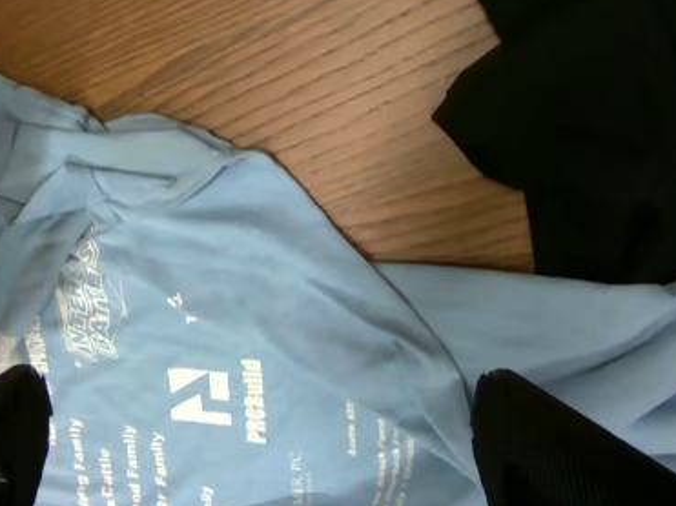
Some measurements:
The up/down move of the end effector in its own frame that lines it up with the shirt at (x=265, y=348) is 175 millimetres down.
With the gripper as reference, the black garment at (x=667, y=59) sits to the right.
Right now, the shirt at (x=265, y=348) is 281 millimetres from the gripper tips.
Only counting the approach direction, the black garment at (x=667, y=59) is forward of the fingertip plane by 186 millimetres.
